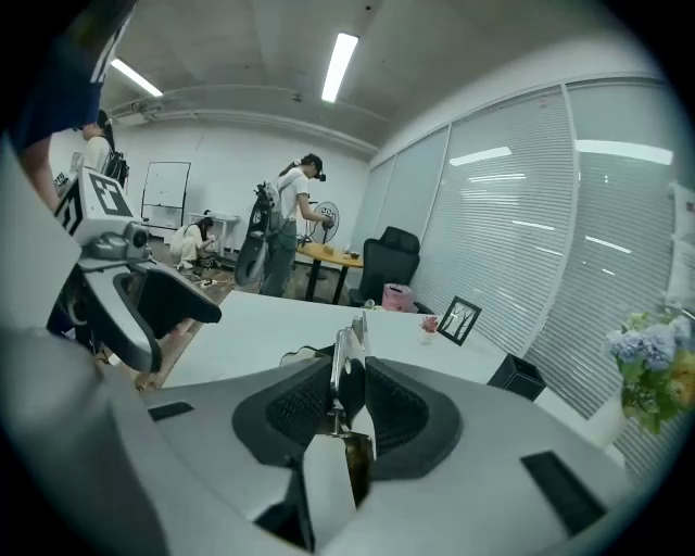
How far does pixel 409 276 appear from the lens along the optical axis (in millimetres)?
1378

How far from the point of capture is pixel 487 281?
0.803 metres

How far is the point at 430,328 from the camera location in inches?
18.00

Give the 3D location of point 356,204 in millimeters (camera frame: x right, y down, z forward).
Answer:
(174, -1531, 3245)

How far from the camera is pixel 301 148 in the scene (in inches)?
107.04

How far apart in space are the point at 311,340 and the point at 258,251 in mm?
1251

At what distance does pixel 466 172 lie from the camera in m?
0.986

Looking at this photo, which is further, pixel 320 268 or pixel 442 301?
pixel 320 268

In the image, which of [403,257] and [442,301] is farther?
[403,257]

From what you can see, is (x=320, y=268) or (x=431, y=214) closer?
(x=431, y=214)

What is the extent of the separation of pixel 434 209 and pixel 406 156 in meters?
1.108

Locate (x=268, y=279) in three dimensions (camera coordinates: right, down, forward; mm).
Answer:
(-750, 12, 1462)

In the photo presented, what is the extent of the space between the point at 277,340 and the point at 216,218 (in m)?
3.231

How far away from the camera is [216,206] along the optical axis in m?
2.685

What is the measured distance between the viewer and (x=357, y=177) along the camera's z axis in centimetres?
309.7

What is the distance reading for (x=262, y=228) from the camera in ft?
4.130

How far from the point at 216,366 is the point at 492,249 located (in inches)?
50.01
